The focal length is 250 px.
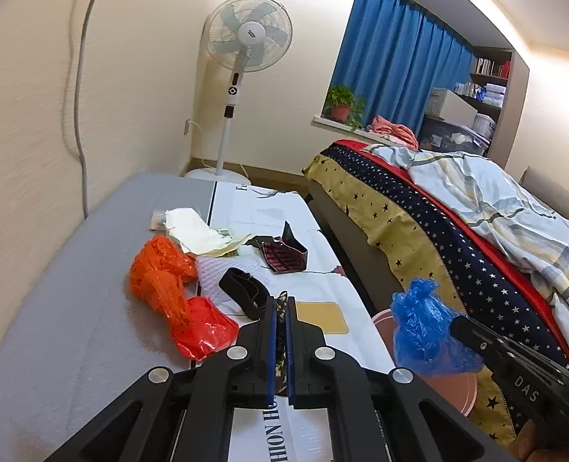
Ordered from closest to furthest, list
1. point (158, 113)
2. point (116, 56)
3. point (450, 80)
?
point (116, 56) < point (158, 113) < point (450, 80)

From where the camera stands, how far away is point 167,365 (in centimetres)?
20.8

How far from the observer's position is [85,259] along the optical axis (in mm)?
281

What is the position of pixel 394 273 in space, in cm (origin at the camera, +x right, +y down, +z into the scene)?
(28.3, 10.6, 59.7)

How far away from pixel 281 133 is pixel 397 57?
5.215ft

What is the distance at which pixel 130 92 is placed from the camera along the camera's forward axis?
42.7cm

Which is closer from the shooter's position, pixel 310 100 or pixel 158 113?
pixel 158 113

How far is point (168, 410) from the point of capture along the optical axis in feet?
0.18

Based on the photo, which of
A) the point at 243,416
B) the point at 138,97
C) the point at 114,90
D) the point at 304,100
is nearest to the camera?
the point at 243,416

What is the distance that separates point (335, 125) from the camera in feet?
5.22

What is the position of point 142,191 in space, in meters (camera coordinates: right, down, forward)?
(-0.321, -0.093, 0.502)

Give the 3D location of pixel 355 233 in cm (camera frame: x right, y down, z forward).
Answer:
(24.3, 0.9, 84.2)

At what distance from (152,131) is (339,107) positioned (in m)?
1.51

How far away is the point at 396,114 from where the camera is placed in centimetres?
219.0

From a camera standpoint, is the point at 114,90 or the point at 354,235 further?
the point at 354,235

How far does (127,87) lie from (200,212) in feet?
1.11

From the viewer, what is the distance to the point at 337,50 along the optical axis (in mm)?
1309

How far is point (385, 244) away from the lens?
66.0 centimetres

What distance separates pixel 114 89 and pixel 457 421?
1.940 ft

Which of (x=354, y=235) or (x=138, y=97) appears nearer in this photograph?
(x=138, y=97)

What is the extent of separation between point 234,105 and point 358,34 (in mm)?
1574

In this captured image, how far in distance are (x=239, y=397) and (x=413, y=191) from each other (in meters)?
0.68

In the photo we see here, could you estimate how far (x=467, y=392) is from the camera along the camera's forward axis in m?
0.28
